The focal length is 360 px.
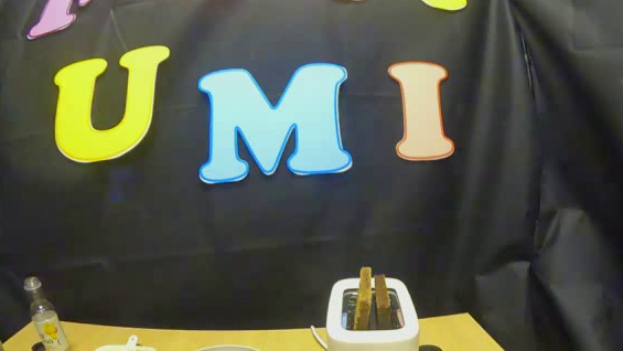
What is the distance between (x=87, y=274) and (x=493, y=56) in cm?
132.4

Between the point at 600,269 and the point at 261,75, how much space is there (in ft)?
3.221

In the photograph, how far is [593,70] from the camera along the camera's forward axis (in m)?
0.608

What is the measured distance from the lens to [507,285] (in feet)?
2.679

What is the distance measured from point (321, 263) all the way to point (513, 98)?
74.2cm

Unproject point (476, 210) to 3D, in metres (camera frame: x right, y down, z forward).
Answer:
(0.455, 0.099, 0.889)

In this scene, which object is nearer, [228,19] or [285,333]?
[285,333]

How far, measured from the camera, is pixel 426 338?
590mm

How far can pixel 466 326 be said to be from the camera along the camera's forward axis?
0.617 metres

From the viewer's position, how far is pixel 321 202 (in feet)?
2.824

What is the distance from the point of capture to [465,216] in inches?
35.12

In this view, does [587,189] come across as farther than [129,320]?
No

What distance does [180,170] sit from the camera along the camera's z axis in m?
0.825

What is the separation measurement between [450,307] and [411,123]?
0.606m

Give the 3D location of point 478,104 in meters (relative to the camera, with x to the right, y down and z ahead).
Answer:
(0.453, -0.245, 0.894)

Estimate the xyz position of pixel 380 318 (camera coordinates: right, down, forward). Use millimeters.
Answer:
(83, 199, 394)

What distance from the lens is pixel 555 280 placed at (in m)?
0.680

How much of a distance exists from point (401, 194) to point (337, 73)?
39.6 centimetres

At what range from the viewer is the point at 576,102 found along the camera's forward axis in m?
0.676

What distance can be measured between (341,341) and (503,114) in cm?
82.7
